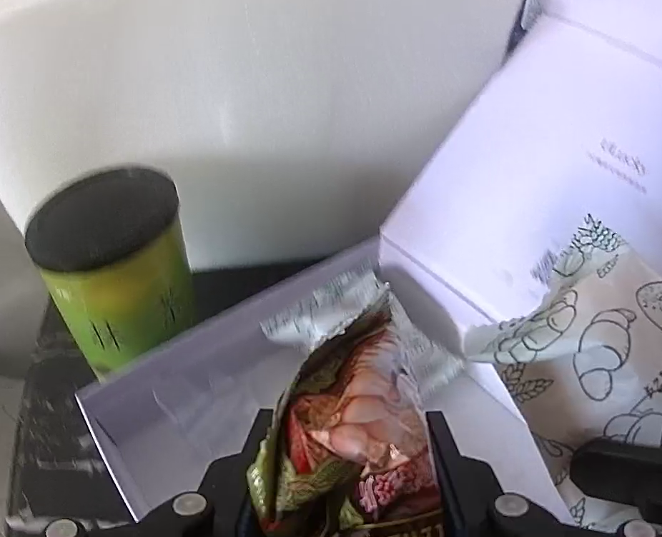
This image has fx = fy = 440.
Relative to the camera, the crumpled cereal sachet @ [359, 528] sits at a depth of 7 cm.
The small white packet @ [322, 315] has a depth from the camera of 26 cm.
The offset in depth of the open white gift box @ [166, 408] relative to the green tea canister @ [114, 265] is 4 cm.
Behind pixel [575, 335], at a greater camera distance, sits pixel [51, 283], by 9 cm.
The picture puts pixel [437, 405] at a depth of 27 cm.
From where the picture was taken, pixel [30, 102] is about 17 cm away.
